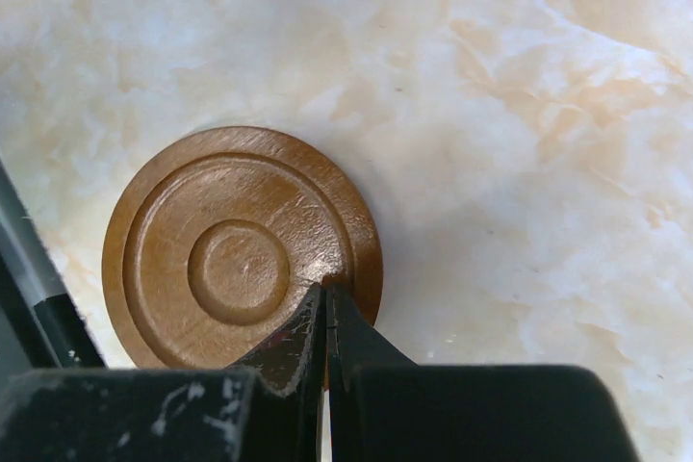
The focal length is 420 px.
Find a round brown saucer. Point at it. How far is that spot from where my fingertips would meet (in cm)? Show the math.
Where the fingertips would meet: pixel (329, 291), depth ≈ 14.9 cm
Round brown saucer: pixel (243, 223), depth ≈ 16.2 cm
Forward = object depth - fingertip depth = 16.2 - 14.9 = 1.3 cm
Right of the fingertips ≈ -3.4 cm
Down from the fingertips ≈ -2.4 cm
Straight-line distance = √(forward² + right² + down²) = √(1.3² + (-3.4)² + (-2.4)²) = 4.4 cm
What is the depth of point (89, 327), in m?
0.177
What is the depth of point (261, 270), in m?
0.162
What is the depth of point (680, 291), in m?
0.145
